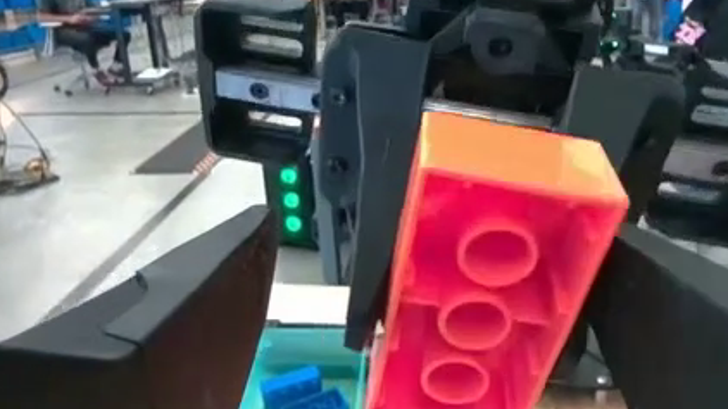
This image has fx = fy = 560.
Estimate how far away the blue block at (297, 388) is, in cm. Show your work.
Real size ≈ 5.8 cm
Endpoints: (263, 400), (319, 382)
Apparent size = √((319 − 263)² + (400 − 382)²) = 59 px
Distance = focal length × real size ÷ apparent size = 560 × 5.8 ÷ 59 = 55.1 cm
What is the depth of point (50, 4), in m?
5.171
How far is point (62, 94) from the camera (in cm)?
558.0
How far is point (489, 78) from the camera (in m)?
0.162
